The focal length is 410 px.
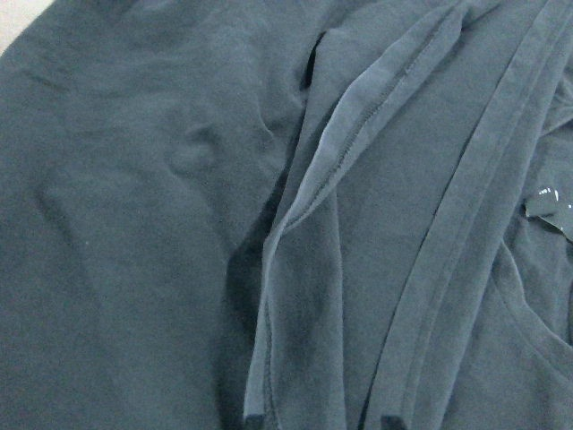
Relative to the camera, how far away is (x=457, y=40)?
0.949ft

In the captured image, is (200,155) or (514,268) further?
(514,268)

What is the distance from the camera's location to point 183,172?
8.21 inches

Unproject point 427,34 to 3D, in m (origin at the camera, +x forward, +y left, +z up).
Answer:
(0.280, -0.095, 0.121)

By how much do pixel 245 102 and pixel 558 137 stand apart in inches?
8.42

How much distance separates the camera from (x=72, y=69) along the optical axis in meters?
0.219

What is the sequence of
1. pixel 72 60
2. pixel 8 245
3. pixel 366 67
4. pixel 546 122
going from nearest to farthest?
1. pixel 8 245
2. pixel 72 60
3. pixel 366 67
4. pixel 546 122

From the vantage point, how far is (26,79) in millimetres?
214

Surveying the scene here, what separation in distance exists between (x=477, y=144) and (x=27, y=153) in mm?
250

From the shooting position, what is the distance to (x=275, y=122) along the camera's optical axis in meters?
0.230

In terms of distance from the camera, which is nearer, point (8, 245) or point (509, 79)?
point (8, 245)

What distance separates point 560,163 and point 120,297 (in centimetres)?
28.1

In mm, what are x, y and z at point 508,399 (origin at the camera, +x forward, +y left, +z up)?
(208, -112, -94)

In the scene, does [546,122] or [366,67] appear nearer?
[366,67]

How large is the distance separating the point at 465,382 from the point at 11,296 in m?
0.215

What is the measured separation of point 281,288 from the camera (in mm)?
198

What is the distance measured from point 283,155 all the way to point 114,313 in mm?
114

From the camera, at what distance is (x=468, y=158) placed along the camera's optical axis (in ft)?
0.824

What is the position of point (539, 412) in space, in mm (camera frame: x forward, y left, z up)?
(209, -128, -101)

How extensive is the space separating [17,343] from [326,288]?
0.444 ft

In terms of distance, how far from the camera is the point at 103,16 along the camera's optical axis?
0.771 feet

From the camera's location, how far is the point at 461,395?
0.204 metres

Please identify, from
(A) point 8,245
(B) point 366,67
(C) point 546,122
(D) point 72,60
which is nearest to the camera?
(A) point 8,245
